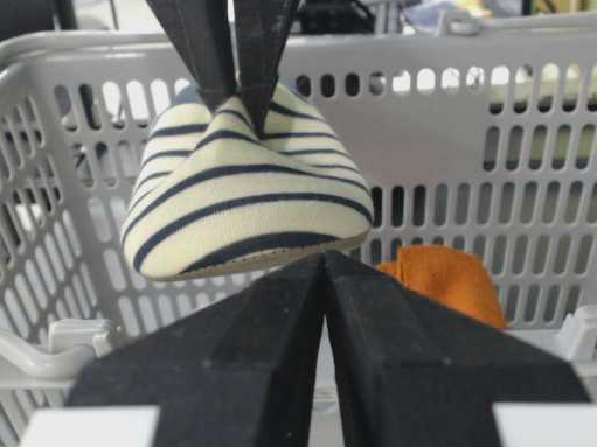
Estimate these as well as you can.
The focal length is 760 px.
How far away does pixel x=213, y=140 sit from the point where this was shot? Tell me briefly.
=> The camera is 24.7 cm from pixel x=213, y=140.
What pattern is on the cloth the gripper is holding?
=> It has dark navy stripes on a cream background.
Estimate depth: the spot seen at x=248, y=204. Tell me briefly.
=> Maybe 23.0 cm.
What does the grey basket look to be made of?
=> Molded plastic
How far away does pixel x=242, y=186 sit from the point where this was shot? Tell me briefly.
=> It's roughly 23.3 cm from the lens.
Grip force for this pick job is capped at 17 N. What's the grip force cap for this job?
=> The grip force cap is 17 N.
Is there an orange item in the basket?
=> Yes, there is.
